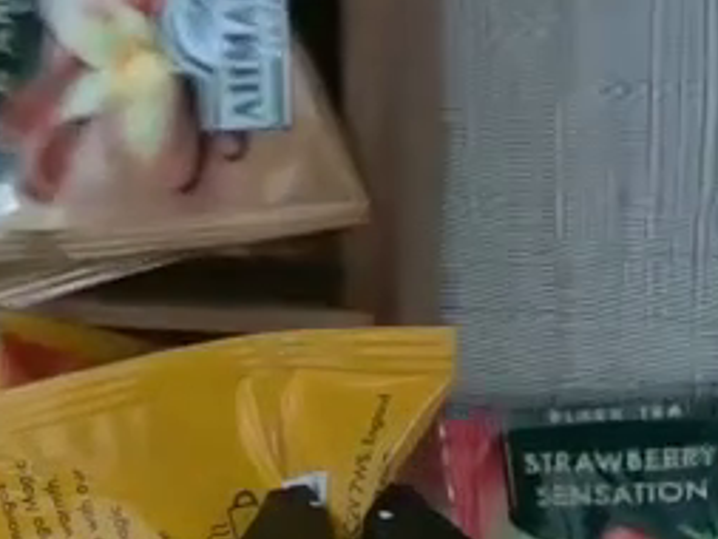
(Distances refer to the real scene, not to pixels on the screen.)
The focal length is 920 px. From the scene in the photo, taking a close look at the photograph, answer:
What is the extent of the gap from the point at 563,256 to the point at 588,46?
1.50 inches

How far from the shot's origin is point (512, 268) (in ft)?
0.603

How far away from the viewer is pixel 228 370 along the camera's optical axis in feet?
0.322

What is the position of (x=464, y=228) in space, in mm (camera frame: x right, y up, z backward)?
(20, 8, -185)

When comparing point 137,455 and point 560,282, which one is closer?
point 137,455

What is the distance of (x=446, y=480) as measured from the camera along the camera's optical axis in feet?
0.621

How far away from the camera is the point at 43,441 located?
3.92 inches

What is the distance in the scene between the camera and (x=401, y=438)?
0.098 meters

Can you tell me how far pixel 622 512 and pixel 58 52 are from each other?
133 millimetres

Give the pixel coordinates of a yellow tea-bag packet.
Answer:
(109, 537)

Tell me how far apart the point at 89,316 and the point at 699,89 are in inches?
4.48

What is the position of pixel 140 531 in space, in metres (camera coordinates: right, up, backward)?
(-0.025, -0.030, -0.099)

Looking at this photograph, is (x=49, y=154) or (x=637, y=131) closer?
(x=49, y=154)

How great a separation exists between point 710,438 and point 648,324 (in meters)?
0.024

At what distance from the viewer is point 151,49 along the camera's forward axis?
0.446 feet

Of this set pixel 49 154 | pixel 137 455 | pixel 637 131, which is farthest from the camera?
pixel 637 131

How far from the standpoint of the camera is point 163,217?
0.456 feet

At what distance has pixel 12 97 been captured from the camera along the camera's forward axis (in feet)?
0.431
